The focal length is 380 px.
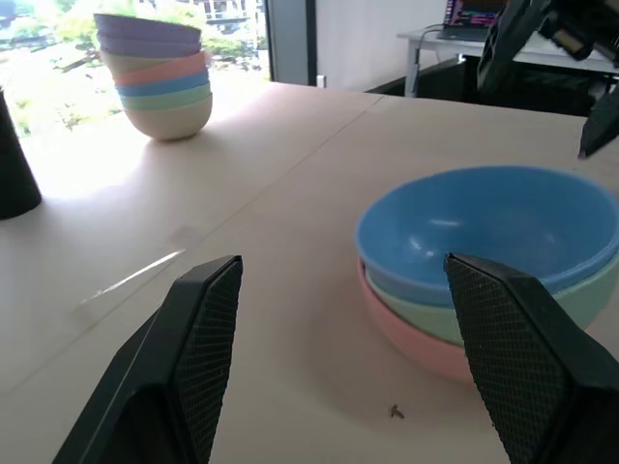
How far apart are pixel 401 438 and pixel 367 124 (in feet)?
1.545

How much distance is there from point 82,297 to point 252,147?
0.305 meters

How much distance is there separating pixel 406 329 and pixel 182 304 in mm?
152

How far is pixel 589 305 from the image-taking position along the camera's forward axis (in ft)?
0.611

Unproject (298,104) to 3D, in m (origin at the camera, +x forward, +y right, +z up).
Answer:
(0.674, -0.020, 0.229)

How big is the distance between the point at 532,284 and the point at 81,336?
0.284 m

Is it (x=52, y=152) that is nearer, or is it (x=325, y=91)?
(x=52, y=152)

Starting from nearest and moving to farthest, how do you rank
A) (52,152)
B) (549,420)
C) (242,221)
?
(549,420), (242,221), (52,152)

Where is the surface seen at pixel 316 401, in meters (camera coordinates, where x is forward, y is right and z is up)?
(0.214, 0.004, -0.094)

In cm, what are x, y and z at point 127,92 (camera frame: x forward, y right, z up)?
(48.7, -23.5, 18.4)

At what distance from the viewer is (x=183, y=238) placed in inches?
13.96

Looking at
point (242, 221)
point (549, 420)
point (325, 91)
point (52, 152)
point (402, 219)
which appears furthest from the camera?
point (325, 91)

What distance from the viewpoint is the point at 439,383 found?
0.712 feet

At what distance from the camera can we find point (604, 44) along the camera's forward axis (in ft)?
0.699

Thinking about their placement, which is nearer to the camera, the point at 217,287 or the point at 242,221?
the point at 217,287

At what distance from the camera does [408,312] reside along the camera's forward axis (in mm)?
193

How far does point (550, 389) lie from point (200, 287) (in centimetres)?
6.5

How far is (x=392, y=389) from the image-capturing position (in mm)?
217

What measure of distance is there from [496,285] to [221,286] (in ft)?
0.189

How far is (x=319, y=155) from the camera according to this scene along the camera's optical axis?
494 mm

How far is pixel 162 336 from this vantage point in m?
0.066

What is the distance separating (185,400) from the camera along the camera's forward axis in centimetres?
6.2

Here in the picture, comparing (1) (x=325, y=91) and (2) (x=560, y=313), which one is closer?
(2) (x=560, y=313)
